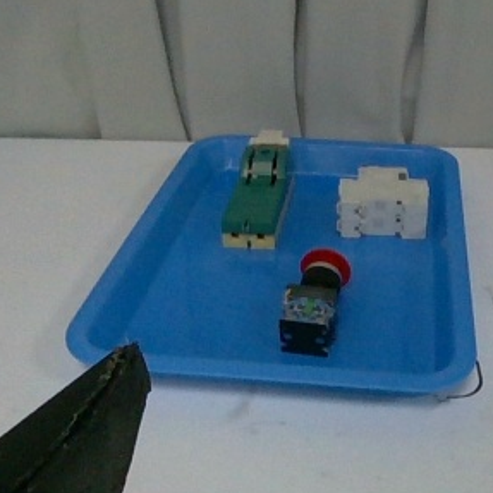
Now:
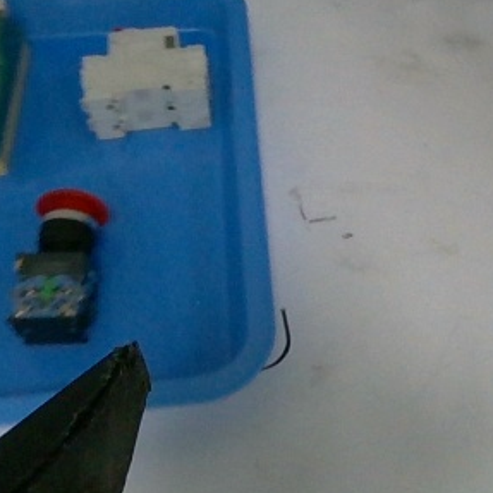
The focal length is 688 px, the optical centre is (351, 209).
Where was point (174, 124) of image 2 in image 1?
[397, 234]
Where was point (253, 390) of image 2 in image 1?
[451, 409]
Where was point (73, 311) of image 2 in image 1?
[325, 322]
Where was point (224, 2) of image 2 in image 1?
[442, 161]
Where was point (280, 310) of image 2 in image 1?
[476, 360]
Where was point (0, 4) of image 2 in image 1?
[287, 143]
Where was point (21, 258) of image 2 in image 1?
[290, 288]
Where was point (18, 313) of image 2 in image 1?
[287, 318]
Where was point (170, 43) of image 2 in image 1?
[403, 177]
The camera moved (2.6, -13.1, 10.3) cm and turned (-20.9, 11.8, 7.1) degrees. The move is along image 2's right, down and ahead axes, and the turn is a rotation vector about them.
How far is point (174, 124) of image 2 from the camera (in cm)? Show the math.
Same point in image 1: (397, 234)
Lens distortion: small
With the camera's turn undone = (397, 234) rotated by (20.9, -11.8, -7.1) degrees = (238, -24)
Disparity in y = -24 − 124 = -148 px
Pixels from centre = -24 − 209 = -233 px
Depth = (focal length × move down − pixels from centre × move ahead) ÷ disparity = (688 × (-13.1) − (-233) × 10.3) ÷ (-148) = (-9012.8 − (-2399.9)) ÷ (-148) = -6612.9 ÷ (-148) = 44.7 cm
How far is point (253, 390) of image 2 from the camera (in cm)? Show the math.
Same point in image 1: (451, 409)
Lens distortion: small
With the camera's turn undone = (451, 409) rotated by (20.9, -11.8, -7.1) degrees = (314, 147)
Disparity in y = 147 − 390 = -243 px
Pixels from centre = 147 − 209 = -62 px
Depth = (focal length × move down − pixels from centre × move ahead) ÷ disparity = (688 × (-13.1) − (-62) × 10.3) ÷ (-243) = (-9012.8 − (-638.6)) ÷ (-243) = -8374.2 ÷ (-243) = 34.5 cm
